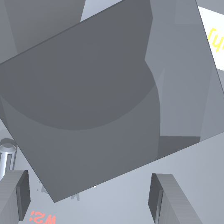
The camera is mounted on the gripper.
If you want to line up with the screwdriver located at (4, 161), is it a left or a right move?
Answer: Left
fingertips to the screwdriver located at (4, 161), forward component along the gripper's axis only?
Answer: Around 59 mm
